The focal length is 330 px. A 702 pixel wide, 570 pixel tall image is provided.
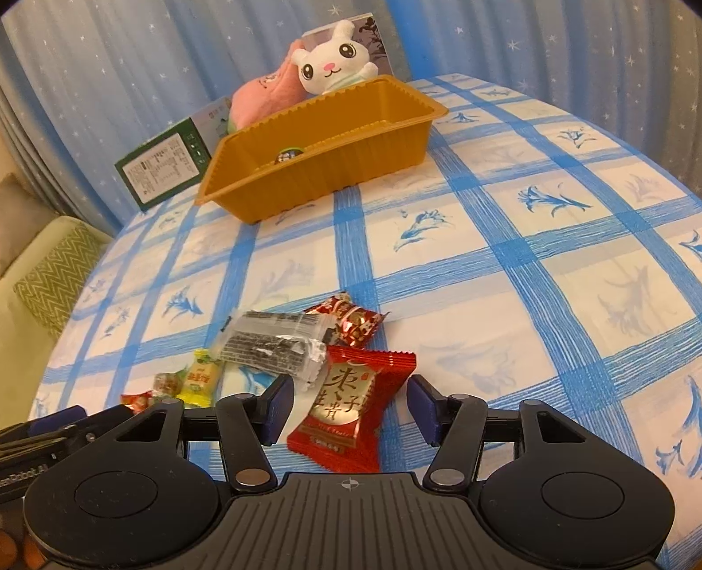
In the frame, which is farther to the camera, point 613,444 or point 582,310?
point 582,310

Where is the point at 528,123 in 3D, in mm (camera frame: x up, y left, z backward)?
(215, -232, -353)

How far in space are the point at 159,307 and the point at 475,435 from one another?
1.106ft

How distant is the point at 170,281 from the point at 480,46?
2.648 ft

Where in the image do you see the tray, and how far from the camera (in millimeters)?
(332, 146), 295 millimeters

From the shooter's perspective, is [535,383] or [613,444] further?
[535,383]

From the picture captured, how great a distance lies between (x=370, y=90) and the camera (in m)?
0.429

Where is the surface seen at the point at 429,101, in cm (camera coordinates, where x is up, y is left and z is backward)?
(19.8, -8.4, -31.2)

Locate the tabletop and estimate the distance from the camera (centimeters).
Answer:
[505, 279], 20.3 centimeters

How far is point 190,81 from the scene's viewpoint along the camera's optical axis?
2.415 feet

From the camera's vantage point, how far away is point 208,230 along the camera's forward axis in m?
0.398

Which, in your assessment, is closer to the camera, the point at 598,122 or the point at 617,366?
the point at 617,366

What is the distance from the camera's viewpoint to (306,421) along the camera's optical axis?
0.130 meters

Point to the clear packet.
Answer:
(273,345)

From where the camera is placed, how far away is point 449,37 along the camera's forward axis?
0.610 m

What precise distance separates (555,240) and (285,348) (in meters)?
0.204

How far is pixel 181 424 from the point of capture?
0.073 metres

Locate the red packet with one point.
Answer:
(350, 407)

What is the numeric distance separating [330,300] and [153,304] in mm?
230

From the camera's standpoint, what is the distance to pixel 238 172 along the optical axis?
16.86 inches

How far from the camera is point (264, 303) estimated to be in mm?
262
